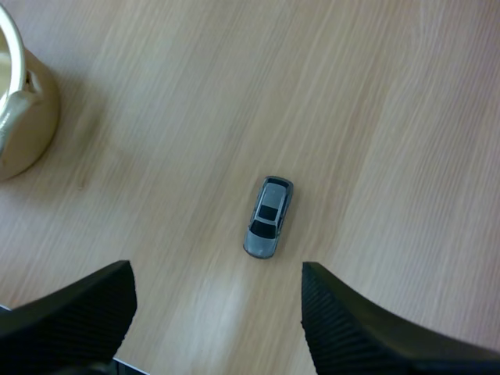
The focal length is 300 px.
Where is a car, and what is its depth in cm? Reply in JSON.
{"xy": [276, 191], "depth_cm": 24.7}
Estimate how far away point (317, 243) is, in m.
0.261
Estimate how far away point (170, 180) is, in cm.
27.3
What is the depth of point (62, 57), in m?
0.294
